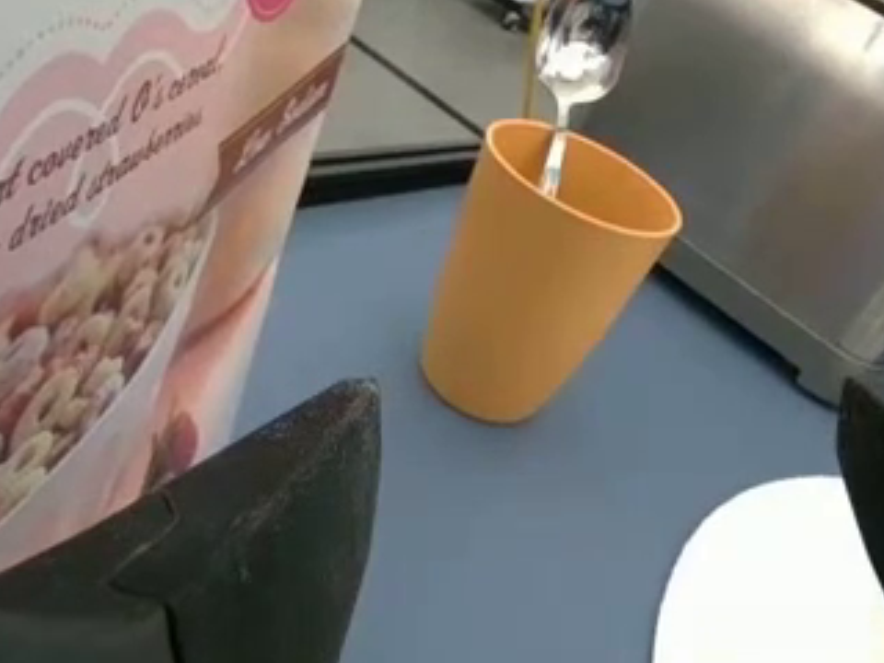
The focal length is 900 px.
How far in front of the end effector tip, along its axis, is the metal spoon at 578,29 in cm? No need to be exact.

27

